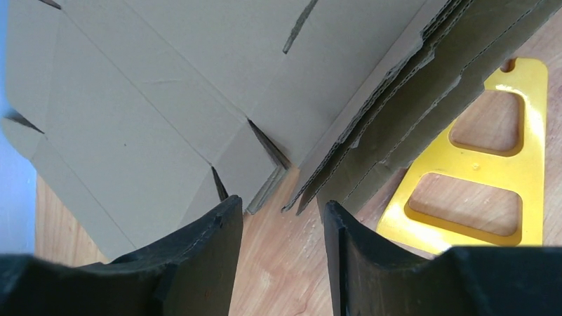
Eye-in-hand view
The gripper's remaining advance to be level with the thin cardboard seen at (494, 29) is five centimetres.
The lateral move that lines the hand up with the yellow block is thirteen centimetres to the right.
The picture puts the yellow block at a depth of seventeen centimetres.
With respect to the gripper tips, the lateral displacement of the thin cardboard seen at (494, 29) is nine centimetres to the right.
